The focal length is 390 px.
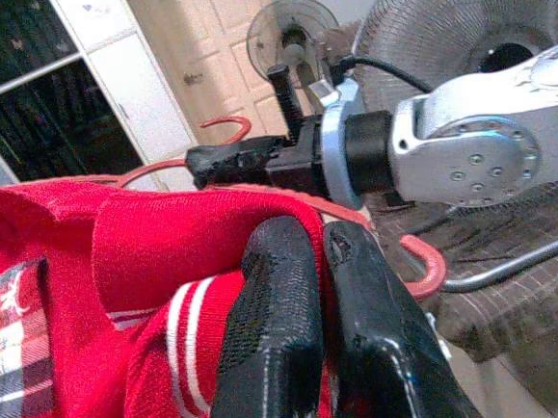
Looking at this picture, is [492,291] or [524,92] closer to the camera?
[524,92]

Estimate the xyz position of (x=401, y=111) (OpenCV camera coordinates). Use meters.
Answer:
(0.069, -0.056, 0.219)

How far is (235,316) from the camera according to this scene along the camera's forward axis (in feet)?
0.214

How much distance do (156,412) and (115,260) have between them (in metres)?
0.040

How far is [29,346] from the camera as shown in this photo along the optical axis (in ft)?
0.518

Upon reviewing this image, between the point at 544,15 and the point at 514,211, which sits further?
the point at 514,211

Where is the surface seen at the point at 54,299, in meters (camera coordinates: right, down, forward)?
(-0.102, 0.041, 0.173)

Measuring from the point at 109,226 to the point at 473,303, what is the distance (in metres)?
0.669

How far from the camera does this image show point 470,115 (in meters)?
0.185

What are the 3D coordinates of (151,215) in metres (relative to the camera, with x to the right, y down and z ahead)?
(-0.036, 0.002, 0.107)

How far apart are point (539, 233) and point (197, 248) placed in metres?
0.740

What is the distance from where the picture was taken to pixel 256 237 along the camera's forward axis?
0.274 feet

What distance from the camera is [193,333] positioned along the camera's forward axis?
0.094 metres

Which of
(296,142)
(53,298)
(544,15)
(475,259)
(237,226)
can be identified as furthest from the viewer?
(475,259)

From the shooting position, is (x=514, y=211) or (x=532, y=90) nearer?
(x=532, y=90)

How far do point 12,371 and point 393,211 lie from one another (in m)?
0.759

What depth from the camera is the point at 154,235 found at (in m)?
0.105

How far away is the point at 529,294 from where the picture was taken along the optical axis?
609 millimetres

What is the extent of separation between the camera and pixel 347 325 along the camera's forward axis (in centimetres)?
6.1

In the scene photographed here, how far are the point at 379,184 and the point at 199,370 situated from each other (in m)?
0.165

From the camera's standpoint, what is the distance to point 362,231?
0.285 ft

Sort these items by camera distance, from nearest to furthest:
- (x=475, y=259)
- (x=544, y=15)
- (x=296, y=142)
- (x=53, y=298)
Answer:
(x=53, y=298), (x=296, y=142), (x=544, y=15), (x=475, y=259)

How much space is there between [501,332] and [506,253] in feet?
0.448
